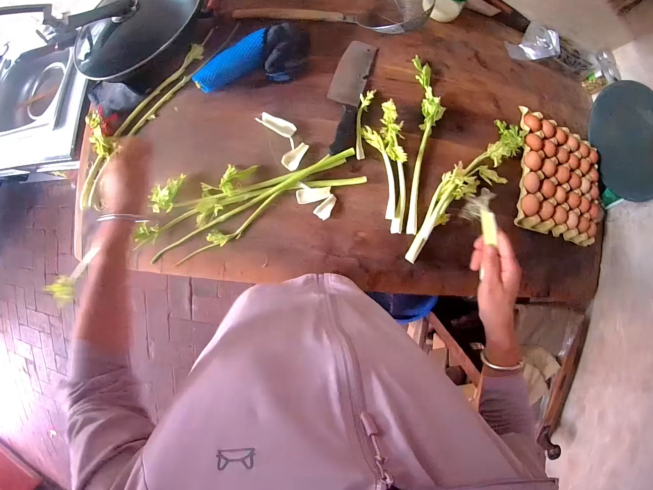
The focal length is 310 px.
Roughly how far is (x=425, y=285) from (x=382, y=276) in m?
0.10

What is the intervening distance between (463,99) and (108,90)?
825 mm

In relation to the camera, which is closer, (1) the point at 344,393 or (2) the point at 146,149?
(1) the point at 344,393

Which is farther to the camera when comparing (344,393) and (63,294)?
(63,294)

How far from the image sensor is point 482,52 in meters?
0.62

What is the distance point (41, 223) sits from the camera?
4.036ft

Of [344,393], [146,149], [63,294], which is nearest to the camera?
[344,393]

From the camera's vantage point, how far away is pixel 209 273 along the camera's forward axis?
581 millimetres

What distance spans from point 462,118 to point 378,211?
308 millimetres

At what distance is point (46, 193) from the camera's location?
1.22m

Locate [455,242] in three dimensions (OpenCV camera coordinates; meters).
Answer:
(0.267, -0.006, 0.606)

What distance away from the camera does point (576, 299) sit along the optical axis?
68.7 cm

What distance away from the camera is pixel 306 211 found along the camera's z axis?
581mm

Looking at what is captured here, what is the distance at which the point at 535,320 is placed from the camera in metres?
0.68

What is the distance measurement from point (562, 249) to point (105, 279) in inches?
37.75

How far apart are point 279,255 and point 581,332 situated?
35.53 inches

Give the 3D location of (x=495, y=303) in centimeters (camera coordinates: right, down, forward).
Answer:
(19.3, 6.5, 31.2)

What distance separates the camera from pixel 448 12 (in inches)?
21.81

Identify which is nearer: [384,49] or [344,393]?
[344,393]

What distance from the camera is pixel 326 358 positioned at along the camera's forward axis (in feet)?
0.88

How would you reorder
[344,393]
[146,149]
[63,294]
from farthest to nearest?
1. [146,149]
2. [63,294]
3. [344,393]

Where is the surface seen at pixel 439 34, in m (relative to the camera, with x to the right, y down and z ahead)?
(0.279, -0.511, 0.590)

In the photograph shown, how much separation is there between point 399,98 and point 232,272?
19.37 inches
